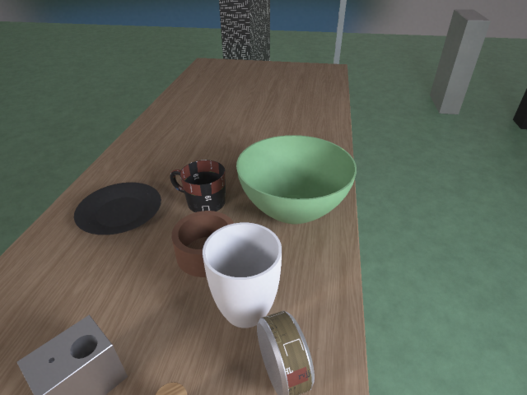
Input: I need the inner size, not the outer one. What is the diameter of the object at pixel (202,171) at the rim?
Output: 3 inches
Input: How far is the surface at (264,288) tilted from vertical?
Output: 2 deg
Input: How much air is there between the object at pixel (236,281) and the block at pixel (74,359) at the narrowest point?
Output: 5 inches
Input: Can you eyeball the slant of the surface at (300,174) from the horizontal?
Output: 52 deg
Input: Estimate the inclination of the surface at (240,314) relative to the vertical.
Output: 9 deg
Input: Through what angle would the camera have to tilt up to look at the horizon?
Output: 38 deg
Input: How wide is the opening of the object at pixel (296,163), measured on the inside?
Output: 7 inches
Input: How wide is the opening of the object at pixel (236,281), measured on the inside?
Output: 3 inches
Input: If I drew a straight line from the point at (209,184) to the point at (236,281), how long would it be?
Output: 10 inches
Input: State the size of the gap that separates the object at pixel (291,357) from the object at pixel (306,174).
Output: 6 inches
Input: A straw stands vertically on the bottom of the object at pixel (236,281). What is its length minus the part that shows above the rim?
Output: 4 inches
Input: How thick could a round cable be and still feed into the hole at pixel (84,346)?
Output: 1 inch
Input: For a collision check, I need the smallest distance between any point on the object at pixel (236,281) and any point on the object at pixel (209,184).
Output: 6 inches
